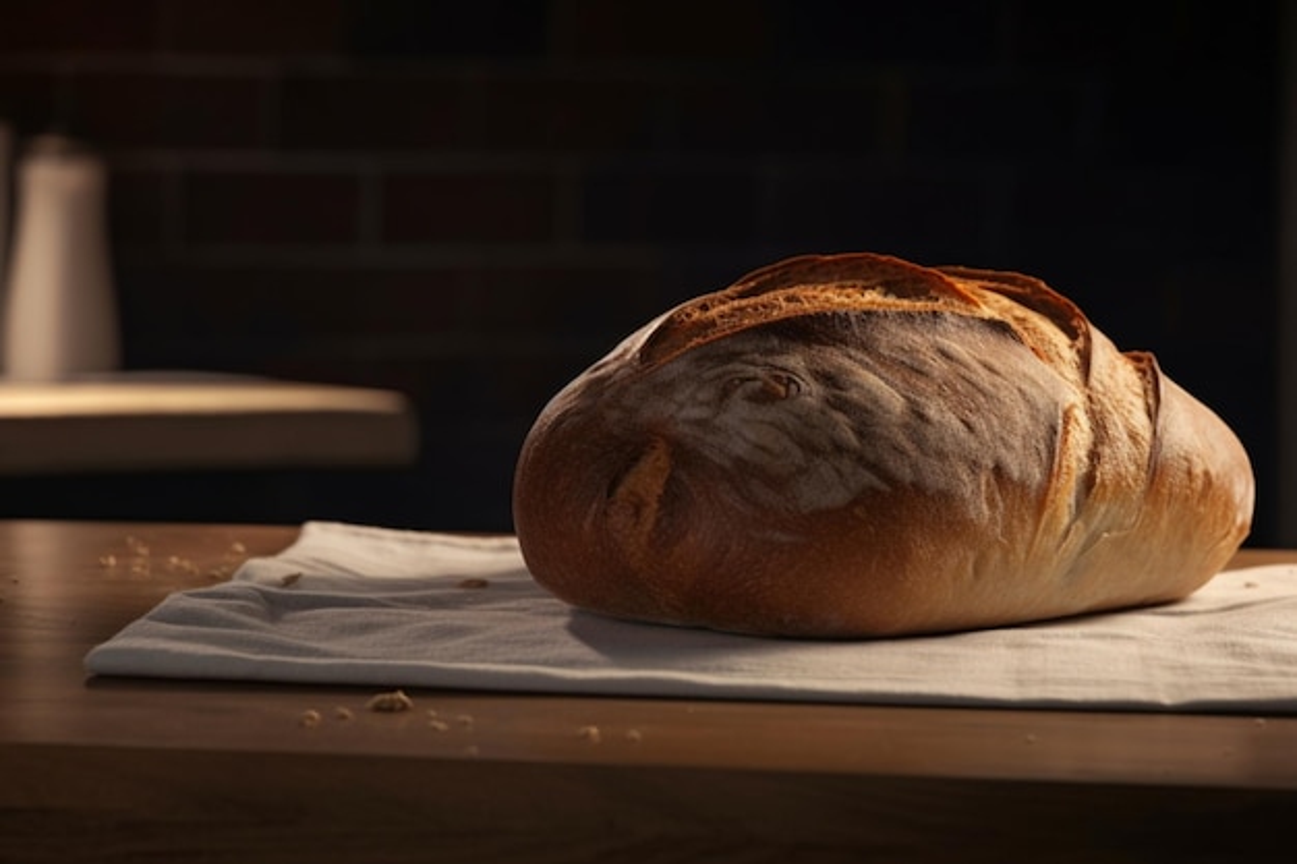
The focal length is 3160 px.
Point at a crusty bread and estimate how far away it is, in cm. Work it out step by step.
Position in the image: (875, 465)
Opposite edges: (521, 465), (1248, 465)
Apparent span = 1248 − 521 = 727 px
Real span ≈ 26.0 cm
Distance = focal length × real span / apparent span = 3160 × 26.0 / 727 = 113.0 cm
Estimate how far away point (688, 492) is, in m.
1.11
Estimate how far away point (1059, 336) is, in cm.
119.2
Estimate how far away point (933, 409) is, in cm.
111.9
